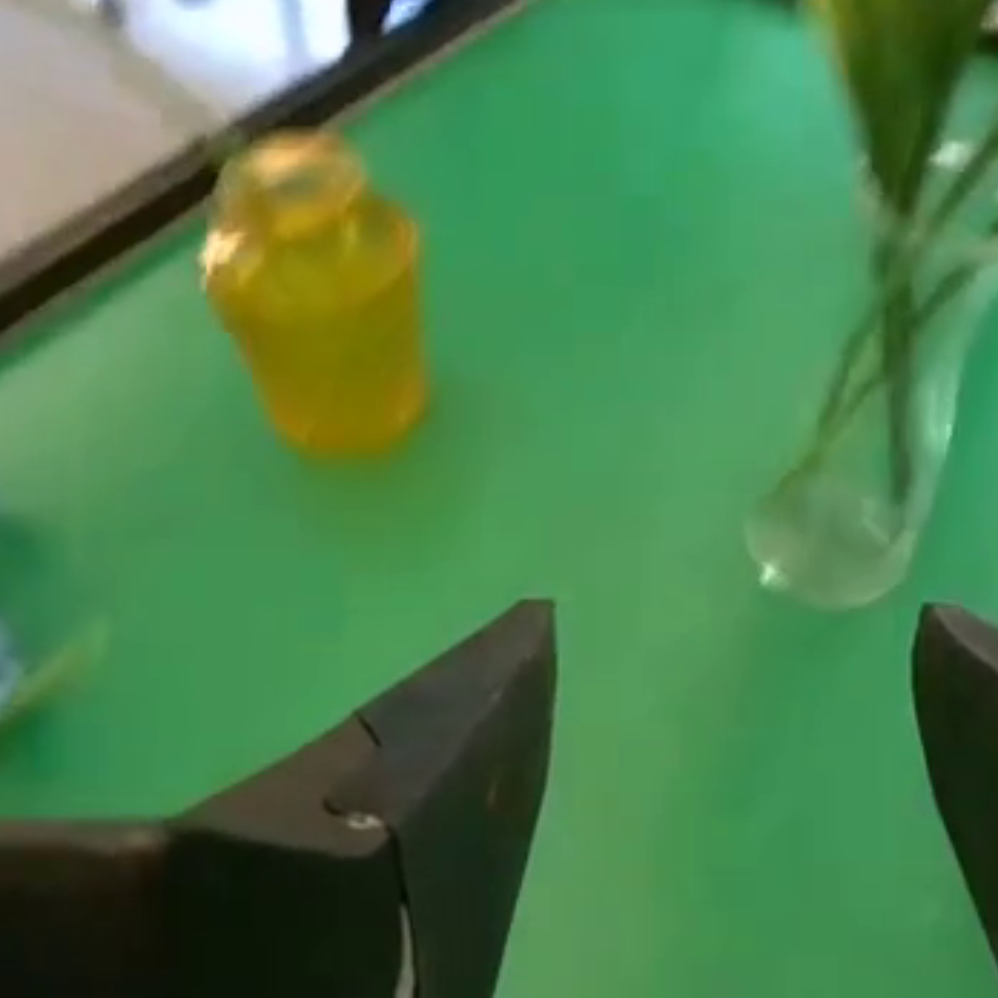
Question: Point to a yellow vase, then give the depth in centimetres. Write "None" for anything that's not in the picture.
Answer: x=316, y=291, 30.5 cm

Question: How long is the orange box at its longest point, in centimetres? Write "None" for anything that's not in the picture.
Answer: None

